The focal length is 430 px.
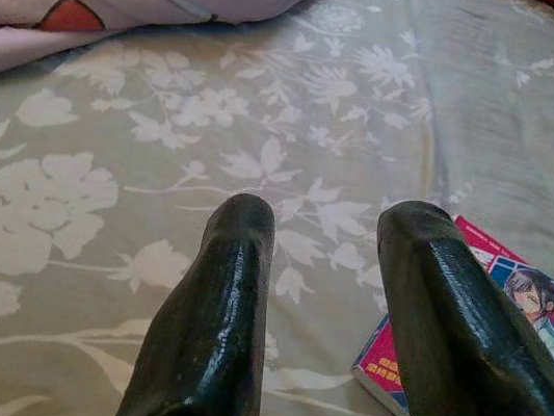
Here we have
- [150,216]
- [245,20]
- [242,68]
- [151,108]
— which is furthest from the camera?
[245,20]

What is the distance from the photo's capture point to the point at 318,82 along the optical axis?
514mm

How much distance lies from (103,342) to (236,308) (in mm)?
260

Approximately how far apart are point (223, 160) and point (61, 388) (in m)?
0.226

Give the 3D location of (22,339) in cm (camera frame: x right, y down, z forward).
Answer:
(-16.5, 8.5, 27.8)

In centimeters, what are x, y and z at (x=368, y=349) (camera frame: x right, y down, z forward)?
(6.6, 10.2, 29.8)

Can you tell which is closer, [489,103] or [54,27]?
[54,27]

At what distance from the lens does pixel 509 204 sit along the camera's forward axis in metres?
0.452

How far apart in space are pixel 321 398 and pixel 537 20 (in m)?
0.824

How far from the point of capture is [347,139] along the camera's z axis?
0.461 metres

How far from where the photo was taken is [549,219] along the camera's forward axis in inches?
17.72

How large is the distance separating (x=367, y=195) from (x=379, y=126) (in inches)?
4.41

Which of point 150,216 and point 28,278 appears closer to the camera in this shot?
point 28,278

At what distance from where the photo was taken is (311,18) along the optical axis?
606mm

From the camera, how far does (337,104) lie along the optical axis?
0.494 meters

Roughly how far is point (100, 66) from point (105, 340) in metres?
0.297

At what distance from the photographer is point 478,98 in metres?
0.568

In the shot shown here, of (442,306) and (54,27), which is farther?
(54,27)

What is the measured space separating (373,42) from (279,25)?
0.141 metres

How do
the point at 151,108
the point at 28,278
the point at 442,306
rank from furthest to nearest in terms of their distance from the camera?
the point at 151,108, the point at 28,278, the point at 442,306

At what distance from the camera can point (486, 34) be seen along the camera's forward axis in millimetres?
691

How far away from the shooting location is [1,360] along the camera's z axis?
269mm

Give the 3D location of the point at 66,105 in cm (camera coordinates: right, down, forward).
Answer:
(-20.2, -9.8, 40.5)
